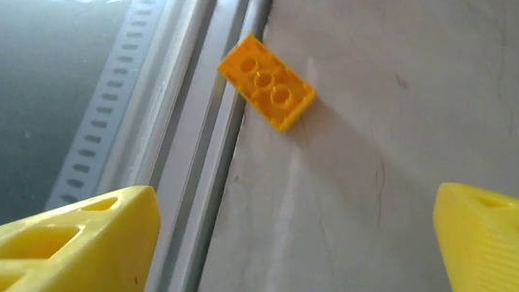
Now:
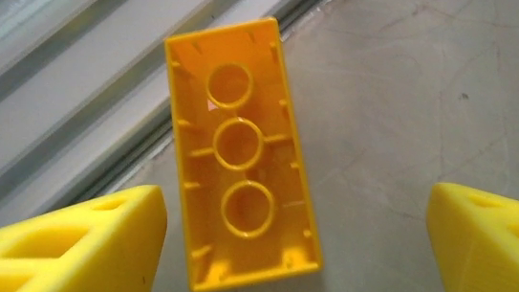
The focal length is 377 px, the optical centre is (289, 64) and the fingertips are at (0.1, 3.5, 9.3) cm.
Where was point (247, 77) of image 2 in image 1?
[253, 58]
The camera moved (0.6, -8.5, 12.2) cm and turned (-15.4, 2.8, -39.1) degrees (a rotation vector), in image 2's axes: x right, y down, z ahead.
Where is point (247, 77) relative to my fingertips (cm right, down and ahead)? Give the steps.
Match in image 1: (253, 58)
Lens distortion: small
Without the rotation = (253, 58) rotated by (15.4, -2.8, 39.1) degrees = (281, -68)
Shift in y = -68 − 77 = -145 px
Pixels from centre = -68 − 64 = -132 px
Depth = (focal length × move down − pixels from centre × move ahead) ÷ shift = (377 × (-8.5) − (-132) × 12.2) ÷ (-145) = (-3204.5 − (-1610.4)) ÷ (-145) = -1594.1 ÷ (-145) = 11.0 cm
Right of the camera = (x − centre x) × depth ÷ focal length = (247 − 289) × 11.0 ÷ 377 = -1.2 cm
Down from the camera = (y − centre y) × depth ÷ focal length = (77 − 64) × 11.0 ÷ 377 = 0.4 cm
Offset = (right, down, depth) − fingertips = (-1.2, 0.4, 11.0) − (0.1, 3.5, 9.3) = (-1.3, -3.1, 1.7) cm
Between the fingers? no
